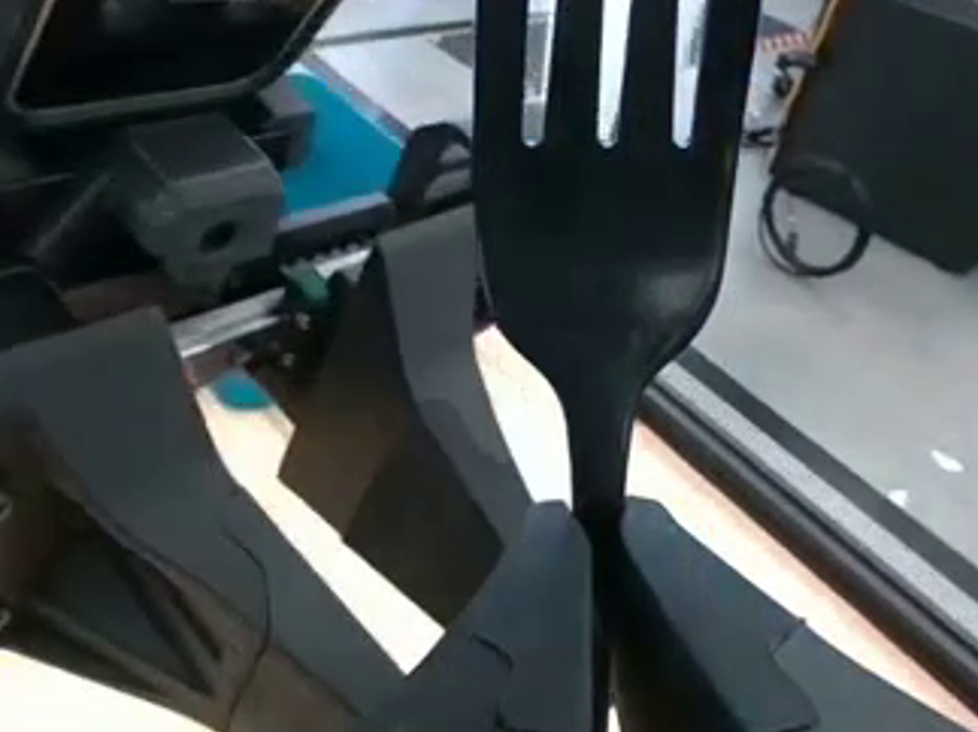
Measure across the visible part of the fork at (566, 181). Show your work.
True span ≈ 2.6 cm
Opposite edges: (473, 172), (732, 197)
Span in pixels = √((732 - 473)² + (197 - 172)²) = 260 px
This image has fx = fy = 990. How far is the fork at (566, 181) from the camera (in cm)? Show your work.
Distance = focal length × true span / span in pixels = 990 × 2.6 / 260 = 9.9 cm
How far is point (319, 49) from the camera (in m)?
3.001
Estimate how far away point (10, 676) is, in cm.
38.8
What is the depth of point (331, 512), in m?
0.180
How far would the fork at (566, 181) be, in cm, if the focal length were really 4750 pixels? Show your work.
Distance = focal length × true span / span in pixels = 4750 × 2.6 / 260 = 47.5 cm
